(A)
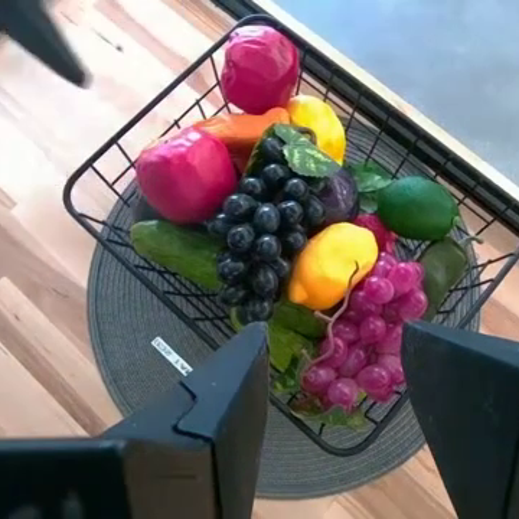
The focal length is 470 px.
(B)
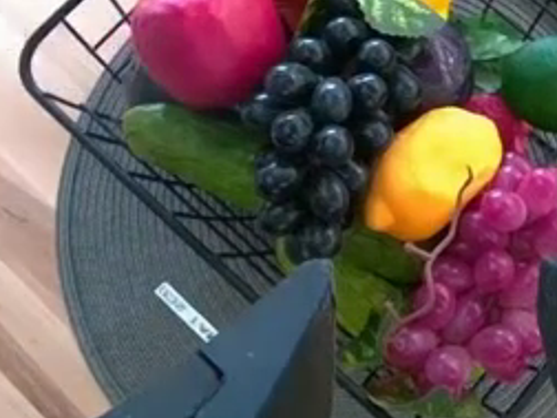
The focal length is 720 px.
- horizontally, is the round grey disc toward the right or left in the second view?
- left
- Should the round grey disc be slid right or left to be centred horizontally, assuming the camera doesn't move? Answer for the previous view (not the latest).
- right
